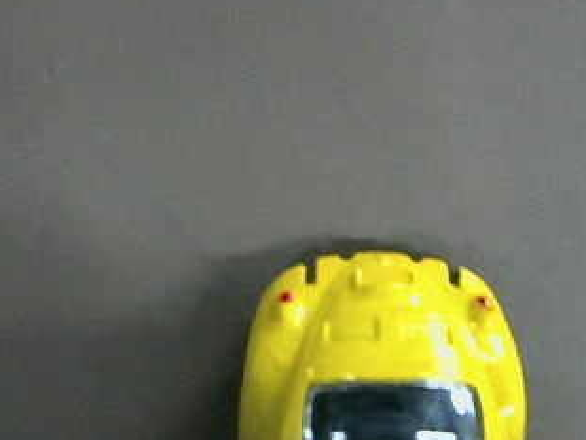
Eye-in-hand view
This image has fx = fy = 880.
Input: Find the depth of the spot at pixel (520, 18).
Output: 16 cm.
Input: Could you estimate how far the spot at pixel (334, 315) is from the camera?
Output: 14 cm.
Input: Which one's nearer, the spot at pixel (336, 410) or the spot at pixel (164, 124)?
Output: The spot at pixel (336, 410).
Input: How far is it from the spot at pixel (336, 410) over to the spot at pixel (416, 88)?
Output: 6 cm.
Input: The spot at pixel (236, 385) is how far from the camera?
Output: 16 cm.
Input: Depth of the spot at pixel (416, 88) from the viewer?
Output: 16 cm.
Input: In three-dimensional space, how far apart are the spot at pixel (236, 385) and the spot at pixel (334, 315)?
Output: 3 cm.
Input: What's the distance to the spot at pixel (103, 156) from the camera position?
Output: 16 cm.
